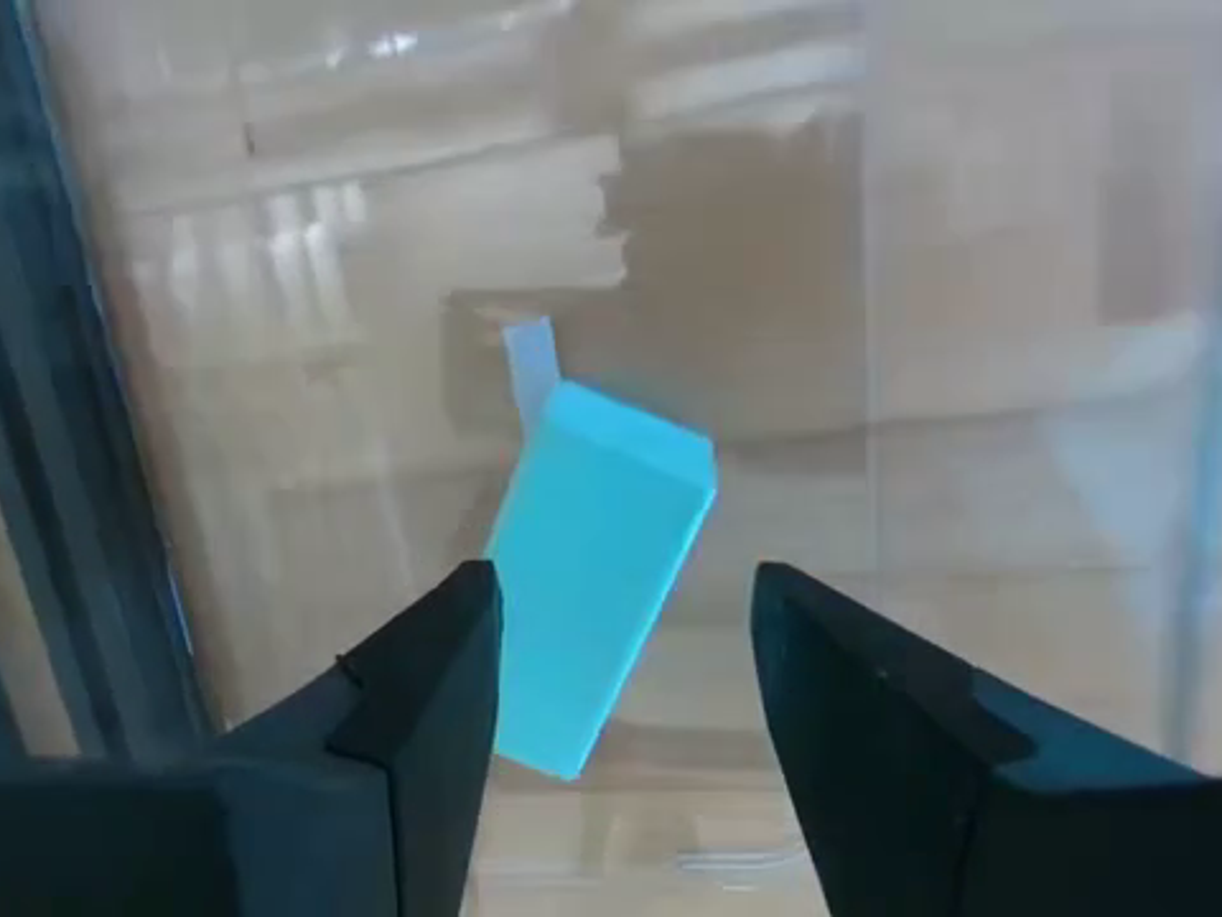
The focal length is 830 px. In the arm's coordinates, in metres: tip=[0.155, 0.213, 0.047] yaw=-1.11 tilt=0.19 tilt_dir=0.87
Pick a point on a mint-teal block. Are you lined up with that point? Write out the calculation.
Mint-teal block: pixel (599, 574)
Spot straight below the gripper: (621, 550)
Error right in the picture ≈ -0.004 m
Error up in the picture ≈ -0.004 m
Picture right, in the arm's axes = (cos(yaw), sin(yaw)) = (cos(-1.11), sin(-1.11)) = (0.445, -0.896)
Picture up, in the arm's axes = (-sin(yaw), cos(yaw)) = (0.896, 0.445)
Move = error right * picture right + error up * picture up = -0.004 * (0.445, -0.896) + (-0.004) * (0.896, 0.445) = (-0.005, 0.002) m
Goal = tip + move = (0.155, 0.213) + (-0.005, 0.002) = (0.150, 0.215) m
Distance to move = sqrt((-0.005)^2 + 0.002^2) = 0.005 m
Lined up (within 0.02 m)? 0.005 < 0.02, so yes
